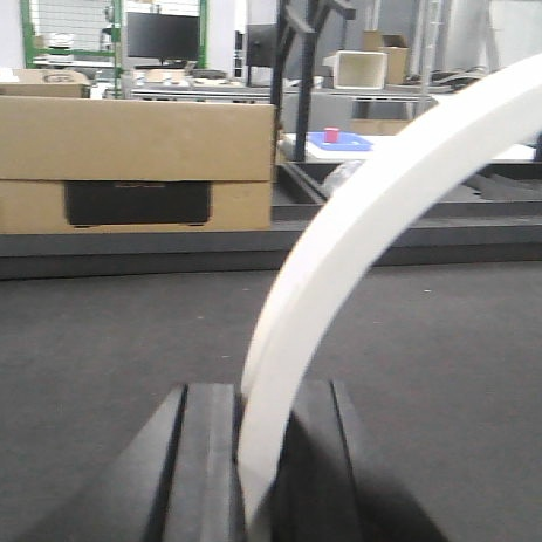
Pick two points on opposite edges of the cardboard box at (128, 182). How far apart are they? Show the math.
Actual span ≈ 21.9 cm
Edges: (128, 101), (128, 231)
Span in pixels = 231 - 101 = 130 px
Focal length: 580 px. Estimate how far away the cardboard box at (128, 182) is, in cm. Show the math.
Distance = focal length × actual span / span in pixels = 580 × 21.9 / 130 = 97.7 cm
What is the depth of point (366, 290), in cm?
99.1
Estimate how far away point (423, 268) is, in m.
1.09
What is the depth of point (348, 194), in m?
0.09
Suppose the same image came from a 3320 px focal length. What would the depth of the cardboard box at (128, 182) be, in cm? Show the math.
Distance = focal length × actual span / span in pixels = 3320 × 21.9 / 130 = 559.3 cm
